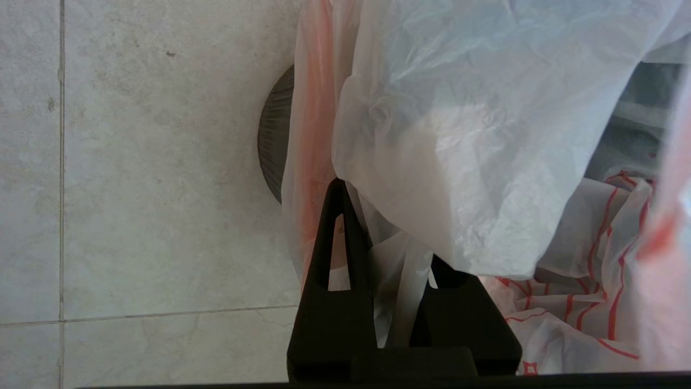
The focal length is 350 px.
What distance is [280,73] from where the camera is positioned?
0.352 meters

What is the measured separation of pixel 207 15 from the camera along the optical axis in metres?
0.316

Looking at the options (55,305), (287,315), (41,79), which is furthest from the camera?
(287,315)

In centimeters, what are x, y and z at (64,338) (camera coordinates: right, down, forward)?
(-26.3, 13.1, 32.5)

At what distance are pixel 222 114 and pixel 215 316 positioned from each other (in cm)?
21.2

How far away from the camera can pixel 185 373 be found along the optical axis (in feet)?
1.237

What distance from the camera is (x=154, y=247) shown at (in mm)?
338

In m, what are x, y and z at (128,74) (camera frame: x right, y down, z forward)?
(-0.187, -0.107, 0.301)

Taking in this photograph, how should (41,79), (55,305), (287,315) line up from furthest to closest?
(287,315), (55,305), (41,79)

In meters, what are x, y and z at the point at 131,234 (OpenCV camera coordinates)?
(-0.200, 0.034, 0.328)

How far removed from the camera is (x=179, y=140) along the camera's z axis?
12.87 inches

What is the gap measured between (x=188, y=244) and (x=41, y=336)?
0.148m

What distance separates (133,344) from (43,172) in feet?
0.602

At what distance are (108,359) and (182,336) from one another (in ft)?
0.225

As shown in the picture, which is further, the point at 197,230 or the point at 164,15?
the point at 197,230

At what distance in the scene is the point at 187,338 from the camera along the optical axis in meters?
0.369

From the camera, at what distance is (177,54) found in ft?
1.025

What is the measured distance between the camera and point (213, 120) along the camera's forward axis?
0.335m

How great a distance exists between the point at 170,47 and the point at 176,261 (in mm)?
201

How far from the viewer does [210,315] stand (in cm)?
37.4

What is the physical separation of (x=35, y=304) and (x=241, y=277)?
17.7cm

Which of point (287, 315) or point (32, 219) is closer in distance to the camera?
point (32, 219)
